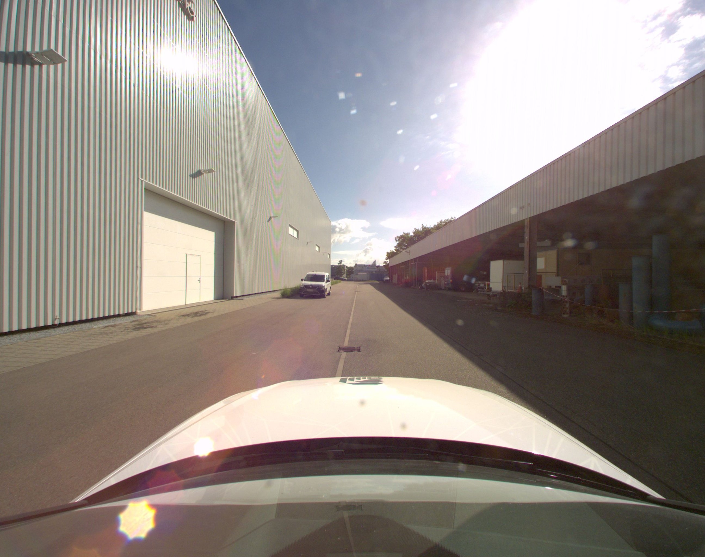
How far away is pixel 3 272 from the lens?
17.3 feet

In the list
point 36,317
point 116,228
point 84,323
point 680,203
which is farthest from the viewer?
point 680,203

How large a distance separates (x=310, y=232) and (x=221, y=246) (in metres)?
23.3

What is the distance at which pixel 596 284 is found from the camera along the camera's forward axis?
388 inches

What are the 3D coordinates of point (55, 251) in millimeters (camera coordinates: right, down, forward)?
(-7073, -577, 6170)

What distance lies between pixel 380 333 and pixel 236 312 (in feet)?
20.2

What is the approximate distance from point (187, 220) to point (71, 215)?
18.2ft

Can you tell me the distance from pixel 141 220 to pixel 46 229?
2.75 m

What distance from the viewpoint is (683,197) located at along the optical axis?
1122cm

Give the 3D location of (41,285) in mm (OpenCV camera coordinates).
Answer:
(-7113, 187, 5931)

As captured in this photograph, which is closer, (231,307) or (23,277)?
(23,277)

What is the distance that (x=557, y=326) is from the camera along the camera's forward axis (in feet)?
24.4

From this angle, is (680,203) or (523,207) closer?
(523,207)

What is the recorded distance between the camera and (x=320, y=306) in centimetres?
1360

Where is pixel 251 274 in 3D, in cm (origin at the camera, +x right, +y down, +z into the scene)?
(-697, -18, 1742)

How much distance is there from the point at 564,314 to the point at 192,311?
13376 millimetres

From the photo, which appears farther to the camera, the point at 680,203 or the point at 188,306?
the point at 680,203

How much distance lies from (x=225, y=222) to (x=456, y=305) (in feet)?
44.1

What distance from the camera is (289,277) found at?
26.6m

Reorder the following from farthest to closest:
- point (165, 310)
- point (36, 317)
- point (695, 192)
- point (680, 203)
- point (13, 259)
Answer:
point (680, 203) > point (695, 192) > point (165, 310) > point (36, 317) > point (13, 259)

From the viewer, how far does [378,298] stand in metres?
18.3

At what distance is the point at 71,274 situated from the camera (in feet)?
21.5

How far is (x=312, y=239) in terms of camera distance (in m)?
39.3
